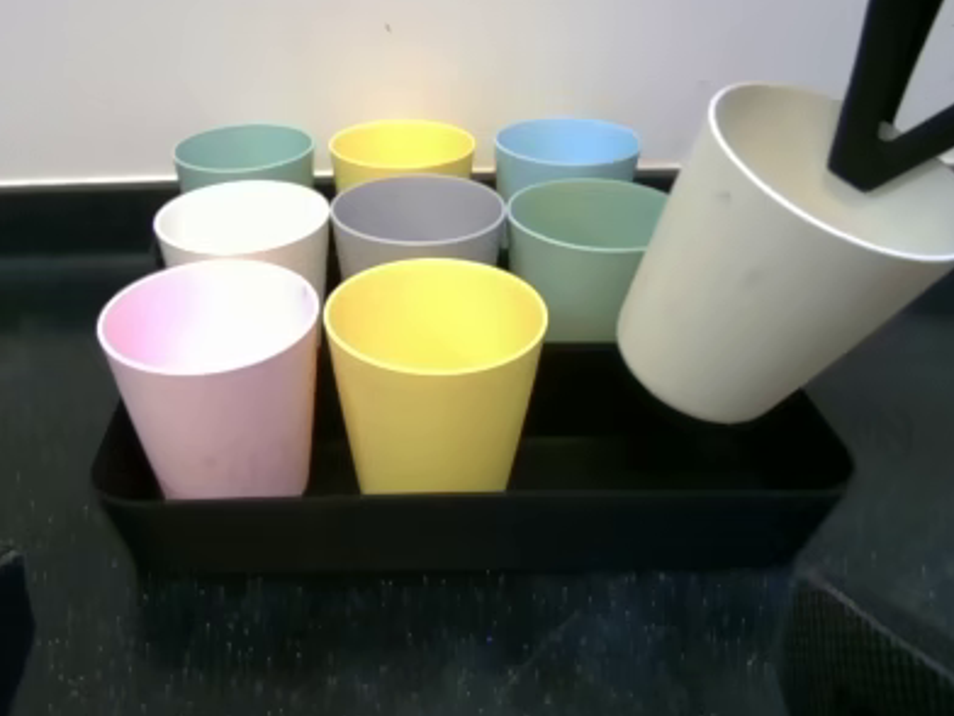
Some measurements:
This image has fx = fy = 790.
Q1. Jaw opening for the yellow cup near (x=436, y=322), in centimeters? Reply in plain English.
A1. Probably around 7.1 cm.

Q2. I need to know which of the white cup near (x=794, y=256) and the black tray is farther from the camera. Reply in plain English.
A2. The black tray, by depth.

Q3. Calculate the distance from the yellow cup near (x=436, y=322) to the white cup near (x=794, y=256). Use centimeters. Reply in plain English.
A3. That's roughly 15.6 cm.

